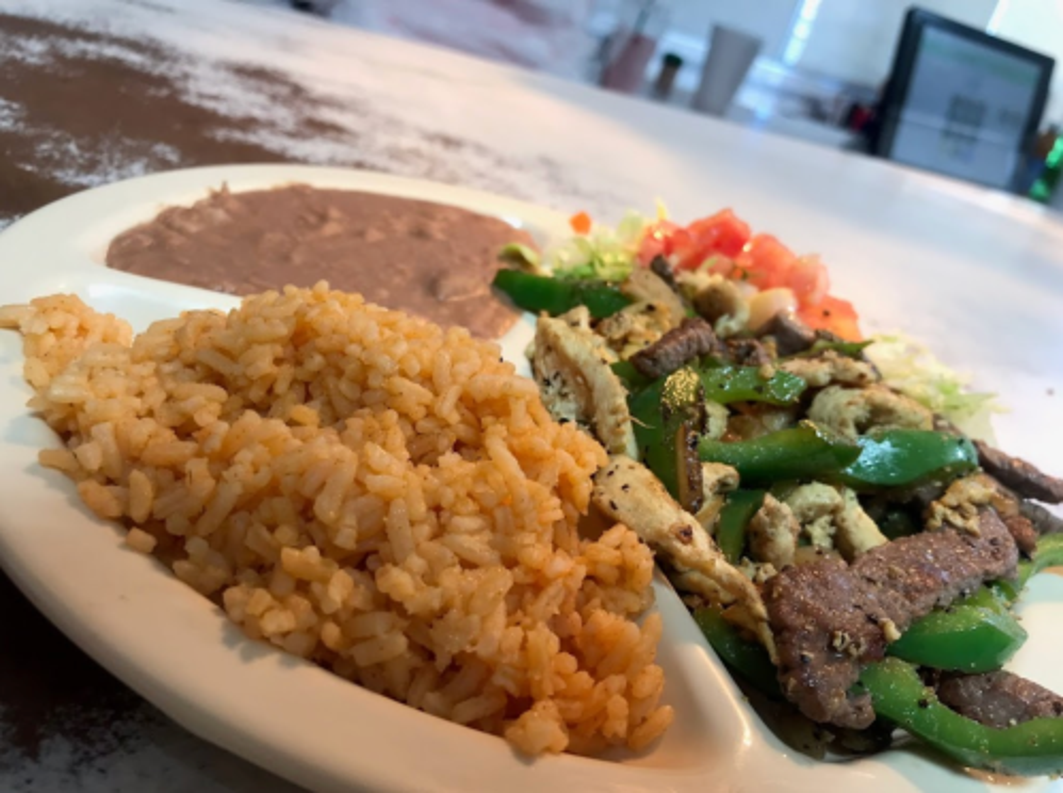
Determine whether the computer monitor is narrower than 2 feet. Yes
